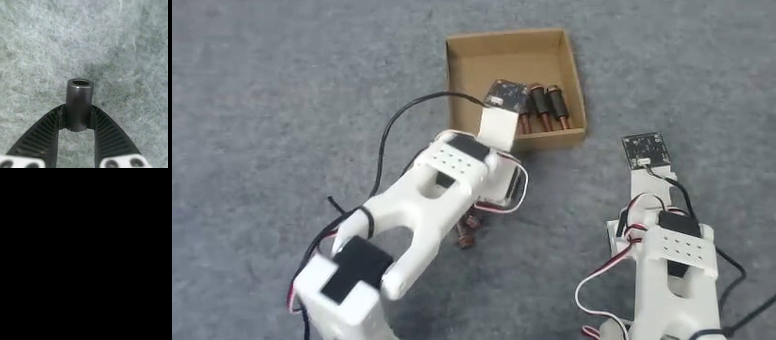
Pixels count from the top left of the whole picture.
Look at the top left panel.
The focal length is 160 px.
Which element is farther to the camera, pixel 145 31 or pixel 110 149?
pixel 145 31

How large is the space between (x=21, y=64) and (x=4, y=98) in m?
0.032

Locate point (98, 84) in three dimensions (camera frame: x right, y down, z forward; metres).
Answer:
(0.012, 0.000, 0.136)

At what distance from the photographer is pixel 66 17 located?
12.5 cm

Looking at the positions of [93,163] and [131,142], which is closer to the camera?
[131,142]

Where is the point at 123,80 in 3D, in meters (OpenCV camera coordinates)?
(0.035, -0.003, 0.137)

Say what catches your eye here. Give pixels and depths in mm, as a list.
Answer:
- dark sleeve (78,98): 111 mm

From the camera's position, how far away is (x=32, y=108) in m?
0.136

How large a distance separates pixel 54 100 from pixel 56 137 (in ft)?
0.141

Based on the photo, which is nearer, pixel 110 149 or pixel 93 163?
pixel 110 149

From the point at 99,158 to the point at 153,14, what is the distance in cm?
11.7

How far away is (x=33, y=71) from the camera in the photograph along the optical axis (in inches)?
5.18

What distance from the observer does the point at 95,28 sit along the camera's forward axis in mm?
128

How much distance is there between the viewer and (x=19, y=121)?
0.450ft

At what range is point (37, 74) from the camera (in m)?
0.132

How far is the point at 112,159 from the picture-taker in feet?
0.248

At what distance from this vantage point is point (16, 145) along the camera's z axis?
3.29 inches

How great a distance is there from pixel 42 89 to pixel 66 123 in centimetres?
3.7
